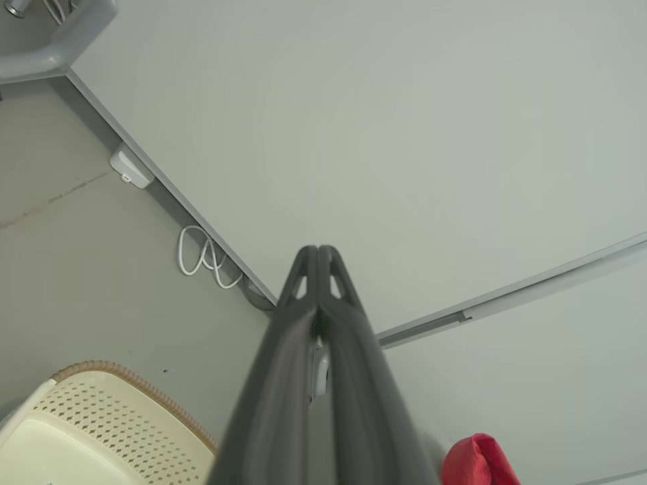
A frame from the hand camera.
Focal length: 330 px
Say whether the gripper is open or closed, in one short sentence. The gripper is closed.
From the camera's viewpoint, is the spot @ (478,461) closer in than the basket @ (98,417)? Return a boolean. false
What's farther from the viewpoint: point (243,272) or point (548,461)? Point (548,461).
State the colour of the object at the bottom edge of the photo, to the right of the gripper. Bright red
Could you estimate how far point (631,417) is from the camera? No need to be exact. Its depth is about 107cm.
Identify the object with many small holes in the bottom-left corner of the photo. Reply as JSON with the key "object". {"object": "basket"}
